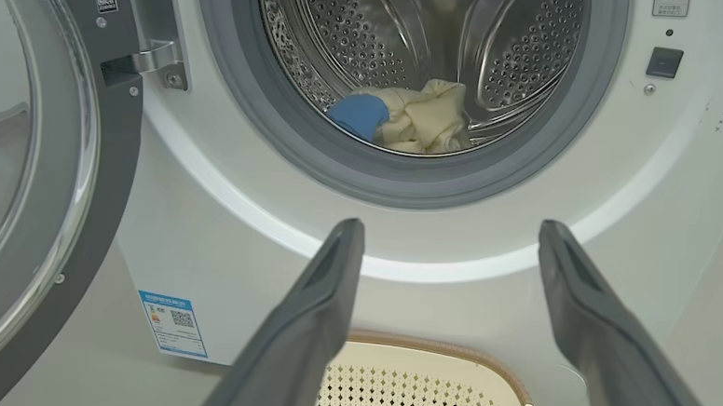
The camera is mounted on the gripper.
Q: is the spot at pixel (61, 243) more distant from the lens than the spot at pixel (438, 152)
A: No
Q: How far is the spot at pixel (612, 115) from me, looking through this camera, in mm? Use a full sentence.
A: From the lens, the spot at pixel (612, 115) is about 337 millimetres away.
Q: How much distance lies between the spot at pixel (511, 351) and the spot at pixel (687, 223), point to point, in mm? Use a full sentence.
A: The Euclidean distance from the spot at pixel (511, 351) to the spot at pixel (687, 223) measures 235 millimetres.
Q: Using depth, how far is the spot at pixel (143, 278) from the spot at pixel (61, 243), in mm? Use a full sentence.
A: distance from the spot at pixel (143, 278) to the spot at pixel (61, 243) is roughly 302 millimetres
